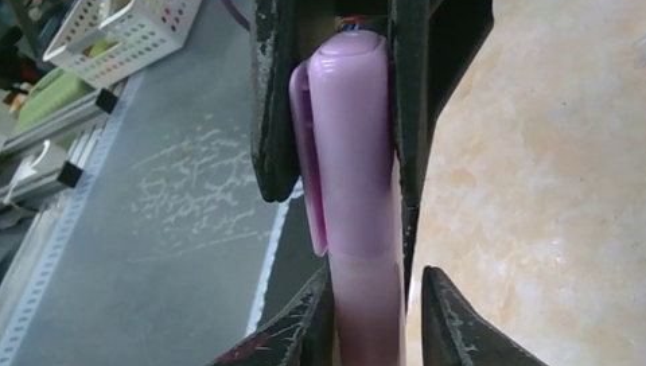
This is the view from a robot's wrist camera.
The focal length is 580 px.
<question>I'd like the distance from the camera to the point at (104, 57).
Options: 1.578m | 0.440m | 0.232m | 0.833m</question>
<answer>0.833m</answer>
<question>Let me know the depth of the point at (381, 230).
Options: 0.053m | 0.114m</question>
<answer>0.114m</answer>
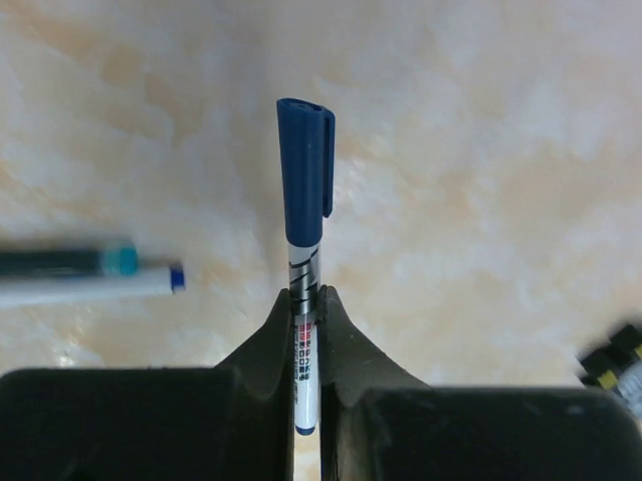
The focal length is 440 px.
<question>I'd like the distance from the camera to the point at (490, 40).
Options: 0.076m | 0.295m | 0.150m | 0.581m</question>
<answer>0.150m</answer>
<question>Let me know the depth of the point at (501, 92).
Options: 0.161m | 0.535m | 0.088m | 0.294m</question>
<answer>0.161m</answer>
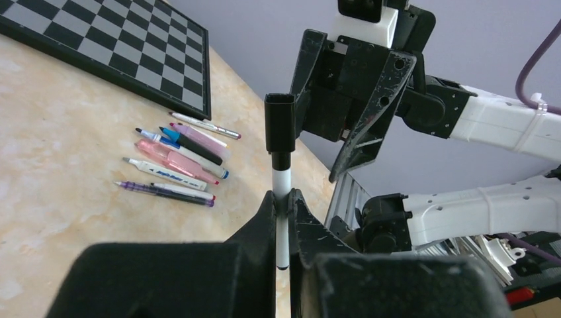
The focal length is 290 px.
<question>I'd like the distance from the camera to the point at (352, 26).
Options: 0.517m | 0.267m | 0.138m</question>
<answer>0.267m</answer>
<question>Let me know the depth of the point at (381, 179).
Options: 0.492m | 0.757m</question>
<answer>0.757m</answer>
